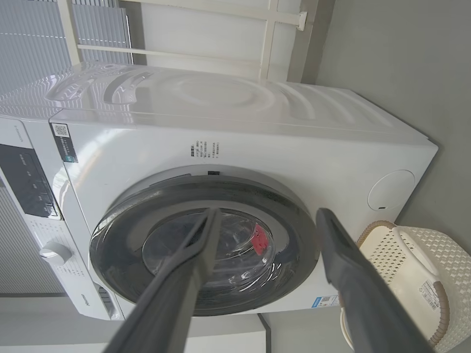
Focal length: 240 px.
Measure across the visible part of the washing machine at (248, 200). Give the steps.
Physical span ≈ 78.9 cm
Edge pixels: (5, 184), (399, 211)
Apparent span = √((399 − 5)² + (211 − 184)²) = 395 px
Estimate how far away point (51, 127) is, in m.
0.349
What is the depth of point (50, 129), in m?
0.349
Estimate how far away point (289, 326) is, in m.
1.481
